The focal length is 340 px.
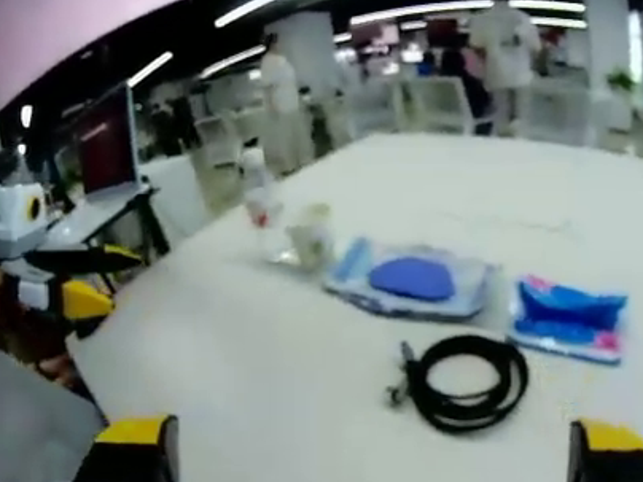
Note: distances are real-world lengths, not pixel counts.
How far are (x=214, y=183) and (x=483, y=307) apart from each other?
11.457 feet

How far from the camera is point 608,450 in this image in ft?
0.174

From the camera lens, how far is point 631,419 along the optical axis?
6.51 inches

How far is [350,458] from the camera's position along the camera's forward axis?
23.1 cm

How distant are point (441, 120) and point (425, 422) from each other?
246.5 centimetres

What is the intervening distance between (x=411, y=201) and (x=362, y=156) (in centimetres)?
39.4

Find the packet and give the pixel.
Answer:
[572,318]

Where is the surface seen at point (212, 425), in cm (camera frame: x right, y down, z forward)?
(-11.4, 17.8, 28.8)

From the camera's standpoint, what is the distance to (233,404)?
307 mm

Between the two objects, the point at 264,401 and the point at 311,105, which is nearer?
the point at 264,401

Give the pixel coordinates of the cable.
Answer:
[467, 373]

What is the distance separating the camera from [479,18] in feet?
6.656

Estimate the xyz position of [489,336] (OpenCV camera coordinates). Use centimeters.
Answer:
(17.1, 9.6, 30.5)

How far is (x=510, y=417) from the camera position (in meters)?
0.221

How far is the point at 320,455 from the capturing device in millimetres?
240

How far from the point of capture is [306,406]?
0.289 m

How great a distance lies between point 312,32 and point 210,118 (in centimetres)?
309.5

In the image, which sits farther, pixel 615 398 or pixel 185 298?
pixel 185 298

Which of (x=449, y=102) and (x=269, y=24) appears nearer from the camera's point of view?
(x=449, y=102)
